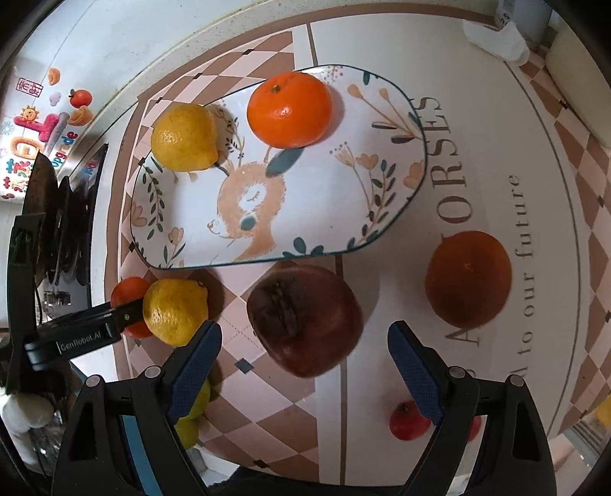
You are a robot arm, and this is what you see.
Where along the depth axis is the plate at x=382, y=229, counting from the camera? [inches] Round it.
5 inches
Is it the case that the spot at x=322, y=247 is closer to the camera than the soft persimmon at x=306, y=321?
no
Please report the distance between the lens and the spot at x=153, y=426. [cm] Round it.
4 centimeters
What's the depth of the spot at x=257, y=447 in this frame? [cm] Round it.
17 centimeters
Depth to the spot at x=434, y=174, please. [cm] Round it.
14 centimeters
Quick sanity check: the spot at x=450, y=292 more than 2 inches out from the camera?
yes
